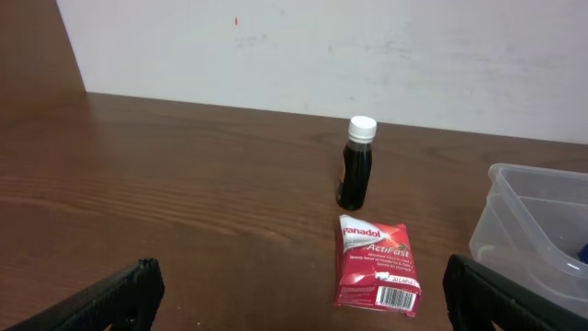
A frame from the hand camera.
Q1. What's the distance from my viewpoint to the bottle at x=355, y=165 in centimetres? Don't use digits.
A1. Thirty-four centimetres.

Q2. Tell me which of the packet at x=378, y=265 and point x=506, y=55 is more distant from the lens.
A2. Point x=506, y=55.

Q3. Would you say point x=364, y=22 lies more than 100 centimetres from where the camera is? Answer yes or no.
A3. No.

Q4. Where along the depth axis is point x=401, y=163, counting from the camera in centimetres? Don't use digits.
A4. Forty-seven centimetres.

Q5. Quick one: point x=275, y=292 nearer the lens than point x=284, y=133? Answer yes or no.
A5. Yes.

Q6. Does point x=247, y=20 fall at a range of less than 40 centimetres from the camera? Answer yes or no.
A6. No.

